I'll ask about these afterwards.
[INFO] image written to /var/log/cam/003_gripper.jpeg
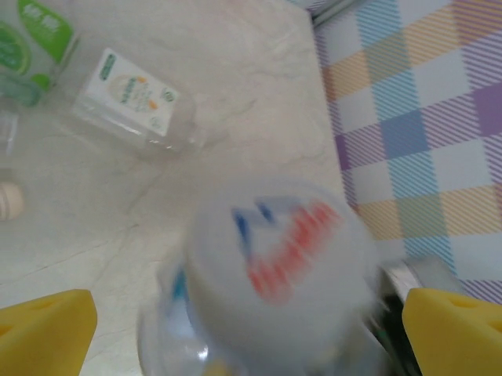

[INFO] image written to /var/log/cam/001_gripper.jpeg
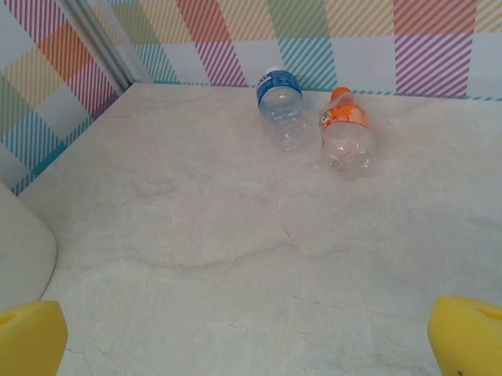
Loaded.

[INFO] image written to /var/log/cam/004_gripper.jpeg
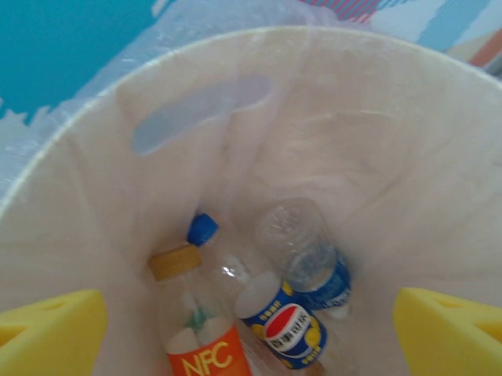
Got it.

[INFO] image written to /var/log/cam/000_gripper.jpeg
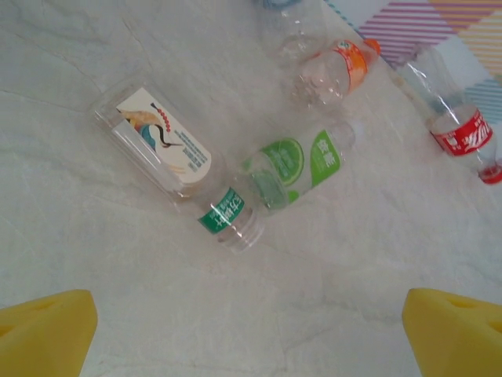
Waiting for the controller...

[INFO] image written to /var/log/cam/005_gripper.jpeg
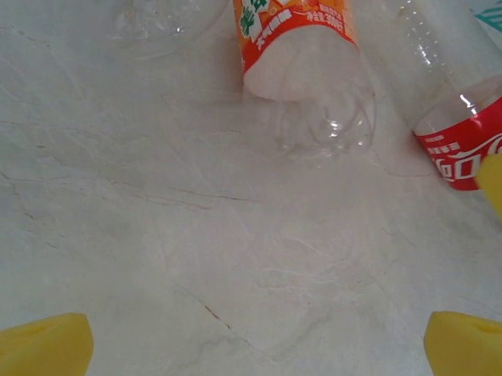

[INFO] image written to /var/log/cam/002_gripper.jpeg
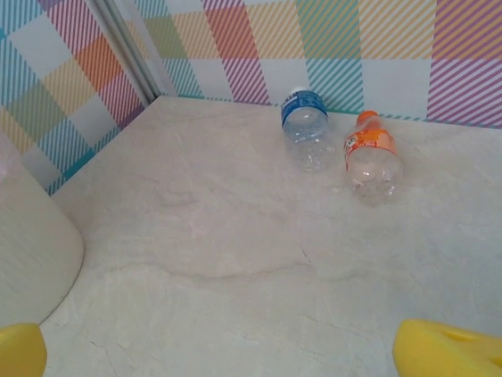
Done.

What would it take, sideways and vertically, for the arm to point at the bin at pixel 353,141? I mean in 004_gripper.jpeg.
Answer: 7.4 cm right and 0.8 cm up should do it.
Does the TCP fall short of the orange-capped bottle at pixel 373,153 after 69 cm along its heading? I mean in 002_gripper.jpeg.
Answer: nope
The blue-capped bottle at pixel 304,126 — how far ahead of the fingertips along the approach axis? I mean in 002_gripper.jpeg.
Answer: Looks like 42.0 cm.
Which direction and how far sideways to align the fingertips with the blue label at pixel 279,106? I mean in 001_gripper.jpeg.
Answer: For the blue label at pixel 279,106: 5.1 cm right.
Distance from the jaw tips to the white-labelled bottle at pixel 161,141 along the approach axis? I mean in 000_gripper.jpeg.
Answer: Approximately 14.6 cm.
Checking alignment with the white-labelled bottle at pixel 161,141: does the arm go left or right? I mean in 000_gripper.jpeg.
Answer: Left, no doubt.
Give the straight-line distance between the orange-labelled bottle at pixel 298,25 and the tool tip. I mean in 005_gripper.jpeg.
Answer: About 12.0 cm.
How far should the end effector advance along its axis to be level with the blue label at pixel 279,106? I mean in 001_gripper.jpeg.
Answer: The blue label at pixel 279,106 is 43.1 cm ahead.
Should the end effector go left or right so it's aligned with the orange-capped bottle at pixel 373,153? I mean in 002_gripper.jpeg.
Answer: Right!
